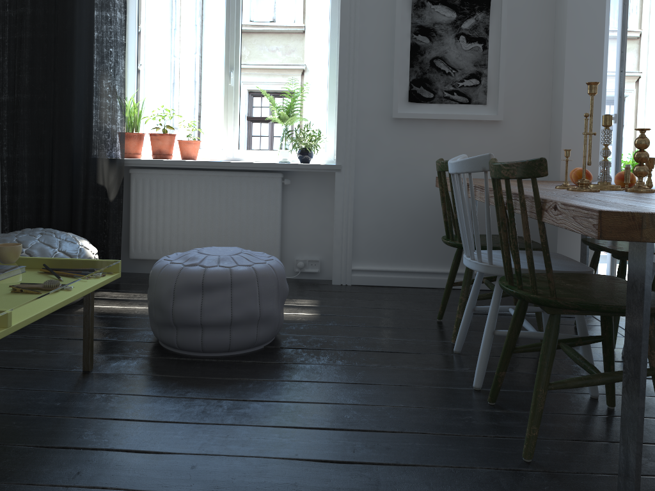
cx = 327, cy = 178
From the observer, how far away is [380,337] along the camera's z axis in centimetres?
256

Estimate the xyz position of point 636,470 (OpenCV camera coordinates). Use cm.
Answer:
(70, 66, 128)

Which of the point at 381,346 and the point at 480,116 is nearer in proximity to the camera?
the point at 381,346

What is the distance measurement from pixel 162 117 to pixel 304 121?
99 cm

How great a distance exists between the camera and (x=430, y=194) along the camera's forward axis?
11.8 ft

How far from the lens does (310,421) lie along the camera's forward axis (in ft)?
5.66

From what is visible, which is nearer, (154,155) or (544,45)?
(544,45)

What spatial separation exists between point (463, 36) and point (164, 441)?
287cm

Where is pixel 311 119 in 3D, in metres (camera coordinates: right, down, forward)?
(-0.12, -0.43, 4.08)

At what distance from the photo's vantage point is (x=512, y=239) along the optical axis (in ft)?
5.34

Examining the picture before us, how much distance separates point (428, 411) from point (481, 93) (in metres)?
2.25

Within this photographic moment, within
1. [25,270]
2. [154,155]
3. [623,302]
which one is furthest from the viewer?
[25,270]

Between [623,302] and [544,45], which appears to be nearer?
[623,302]

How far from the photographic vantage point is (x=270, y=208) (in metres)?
3.65

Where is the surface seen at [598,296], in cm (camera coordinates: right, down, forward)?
(76, 33, 158)

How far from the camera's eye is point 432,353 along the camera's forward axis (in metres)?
2.37

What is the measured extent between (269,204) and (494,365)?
1.84 meters

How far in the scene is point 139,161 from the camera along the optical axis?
3.62 m

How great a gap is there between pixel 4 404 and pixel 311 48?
2965 mm

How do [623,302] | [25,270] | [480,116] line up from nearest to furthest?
1. [623,302]
2. [480,116]
3. [25,270]

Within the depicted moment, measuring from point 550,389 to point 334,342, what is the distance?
110 centimetres

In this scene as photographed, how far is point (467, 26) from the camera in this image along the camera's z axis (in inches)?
139

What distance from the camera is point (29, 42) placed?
11.5ft
